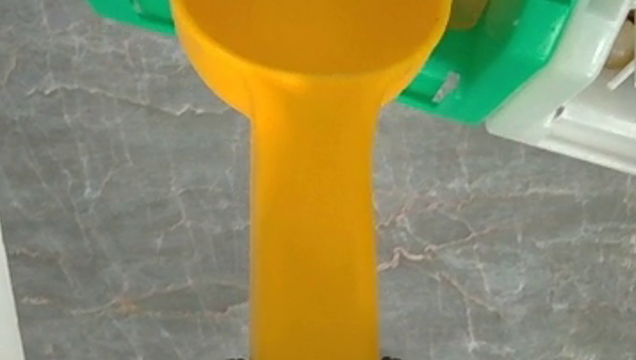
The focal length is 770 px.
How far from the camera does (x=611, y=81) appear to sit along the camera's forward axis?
0.22 meters

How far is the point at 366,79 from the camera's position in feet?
0.43

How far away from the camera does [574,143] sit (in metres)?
0.22

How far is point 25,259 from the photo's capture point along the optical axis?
0.33m

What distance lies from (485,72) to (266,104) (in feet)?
0.26

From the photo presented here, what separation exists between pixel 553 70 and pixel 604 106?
0.04 meters

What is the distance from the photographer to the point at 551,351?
309mm

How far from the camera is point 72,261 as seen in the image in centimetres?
32.7

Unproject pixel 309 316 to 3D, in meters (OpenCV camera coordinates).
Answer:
(-0.001, 0.022, 0.123)

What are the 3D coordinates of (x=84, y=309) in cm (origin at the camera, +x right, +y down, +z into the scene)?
(-10.4, 5.8, 33.9)

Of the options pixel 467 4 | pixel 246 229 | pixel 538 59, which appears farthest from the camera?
pixel 246 229

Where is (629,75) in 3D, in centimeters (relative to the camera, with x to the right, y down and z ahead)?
(8.8, -2.9, 22.0)

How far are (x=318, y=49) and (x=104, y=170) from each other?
0.19 metres

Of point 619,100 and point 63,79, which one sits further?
point 63,79

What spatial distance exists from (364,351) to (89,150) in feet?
0.67

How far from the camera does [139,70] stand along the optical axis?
0.28 m

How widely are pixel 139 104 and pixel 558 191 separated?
0.15 metres

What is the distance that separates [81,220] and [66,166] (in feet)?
0.08

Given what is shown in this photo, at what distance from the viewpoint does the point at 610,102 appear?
0.22m

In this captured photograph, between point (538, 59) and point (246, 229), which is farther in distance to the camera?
point (246, 229)

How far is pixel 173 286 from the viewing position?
1.064ft

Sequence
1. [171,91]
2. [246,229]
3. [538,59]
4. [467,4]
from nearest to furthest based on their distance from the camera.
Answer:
[538,59], [467,4], [171,91], [246,229]

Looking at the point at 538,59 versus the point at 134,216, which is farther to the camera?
the point at 134,216
